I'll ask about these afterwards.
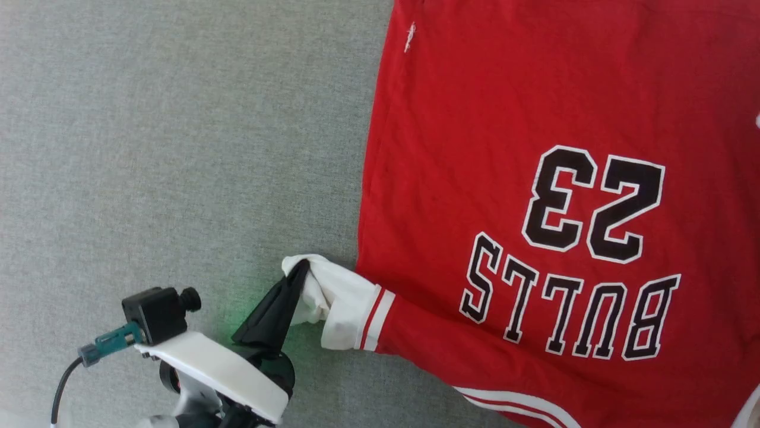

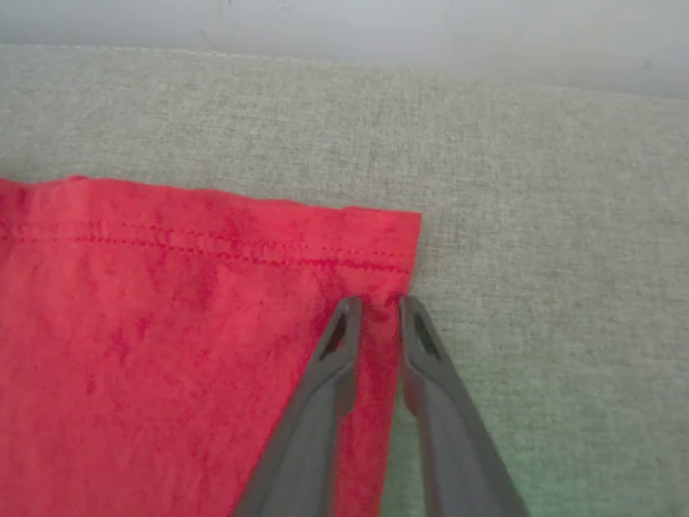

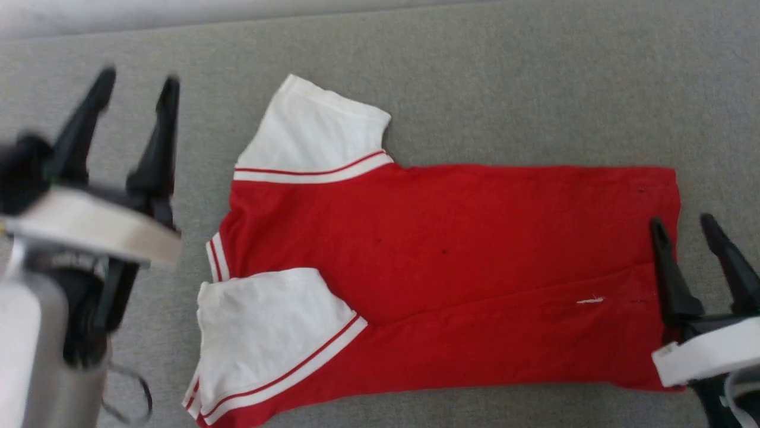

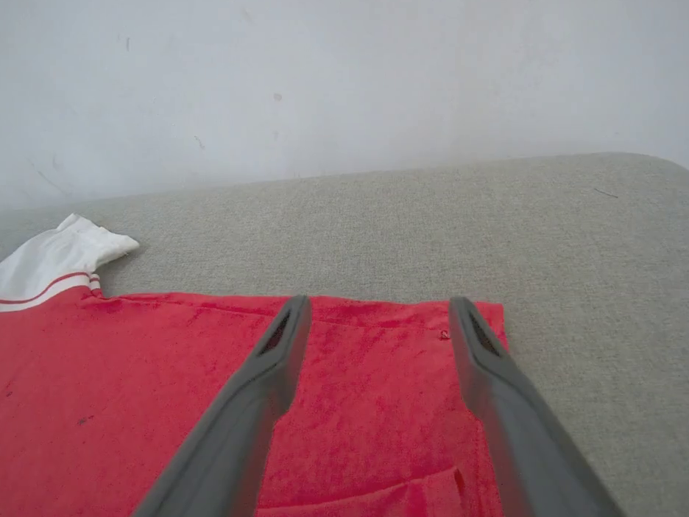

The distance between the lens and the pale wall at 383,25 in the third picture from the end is 8.1 inches.
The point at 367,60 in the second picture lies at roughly 8.9 inches from the camera.
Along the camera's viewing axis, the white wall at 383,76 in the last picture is 16.8 inches out.
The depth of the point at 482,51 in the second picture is 8.3 inches.
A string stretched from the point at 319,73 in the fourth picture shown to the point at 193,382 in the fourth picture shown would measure 14.5 inches.
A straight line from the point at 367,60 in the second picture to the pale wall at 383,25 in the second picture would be 0.9 inches long.
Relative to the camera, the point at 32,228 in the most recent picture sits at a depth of 14.5 inches.
